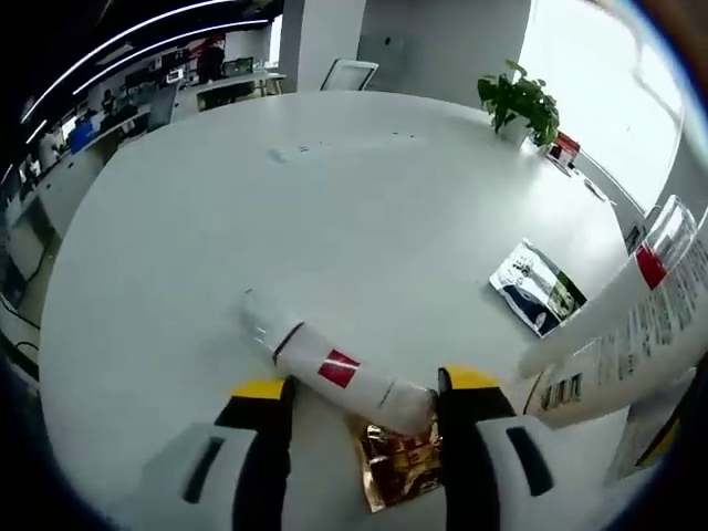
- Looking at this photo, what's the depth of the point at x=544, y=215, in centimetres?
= 30.2
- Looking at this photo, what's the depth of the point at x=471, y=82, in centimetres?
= 164.5
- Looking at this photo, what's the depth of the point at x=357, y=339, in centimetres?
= 14.3
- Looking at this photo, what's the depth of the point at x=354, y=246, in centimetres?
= 19.5
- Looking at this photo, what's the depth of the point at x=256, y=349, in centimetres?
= 12.9
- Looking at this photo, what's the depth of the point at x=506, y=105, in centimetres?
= 56.1
